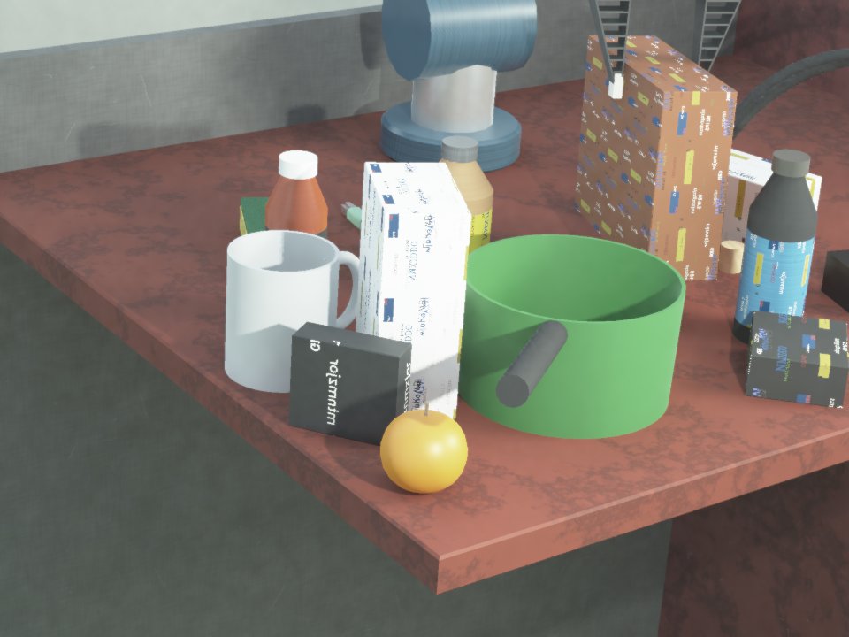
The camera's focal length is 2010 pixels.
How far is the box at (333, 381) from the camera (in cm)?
145.7
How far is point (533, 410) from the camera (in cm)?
147.7
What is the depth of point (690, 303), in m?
1.725
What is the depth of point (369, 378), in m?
1.433
